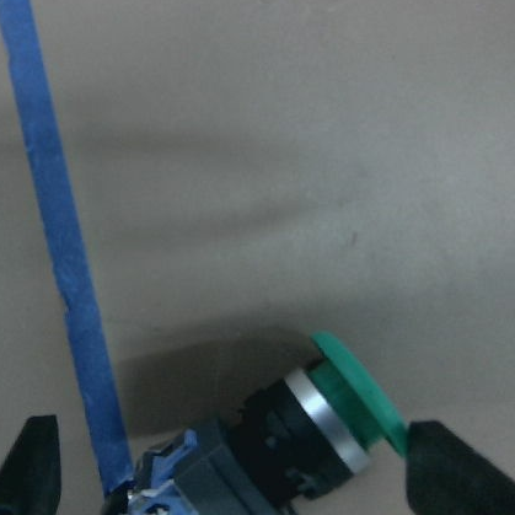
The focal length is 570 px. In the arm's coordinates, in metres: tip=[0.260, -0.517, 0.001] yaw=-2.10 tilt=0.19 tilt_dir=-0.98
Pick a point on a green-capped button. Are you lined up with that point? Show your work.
Green-capped button: pixel (315, 428)
Going straight down, the gripper lands at: (228, 426)
Offset right in the image ≈ 0.021 m
Offset up in the image ≈ 0.003 m
Image right, in the arm's axes = (cos(yaw), sin(yaw)) = (cos(-2.10), sin(-2.10)) = (-0.505, -0.863)
Image up, in the arm's axes = (-sin(yaw), cos(yaw)) = (0.863, -0.505)
Move = offset right * image right + offset up * image up = 0.021 * (-0.505, -0.863) + 0.003 * (0.863, -0.505) = (-0.008, -0.020) m
New position = tip + move = (0.260, -0.517) + (-0.008, -0.020) = (0.252, -0.537) m
Length of the move = sqrt((-0.008)^2 + (-0.020)^2) = 0.022 m
Lined up (within 0.02 m)? 0.022 >= 0.02, so no
